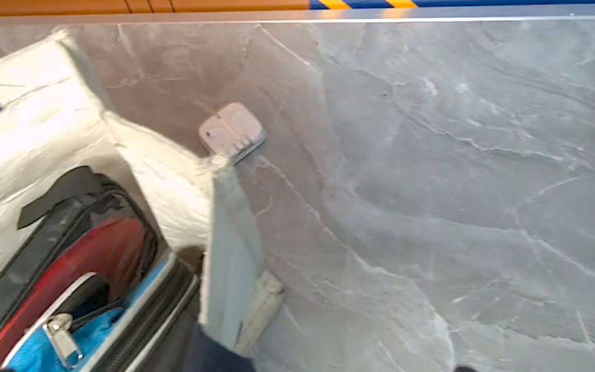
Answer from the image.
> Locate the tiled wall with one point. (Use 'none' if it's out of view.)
none
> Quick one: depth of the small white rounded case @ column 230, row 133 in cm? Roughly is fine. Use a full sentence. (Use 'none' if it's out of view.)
From the viewpoint of this photo, the small white rounded case @ column 230, row 133 is 52 centimetres away.
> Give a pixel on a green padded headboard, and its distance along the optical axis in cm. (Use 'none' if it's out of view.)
none
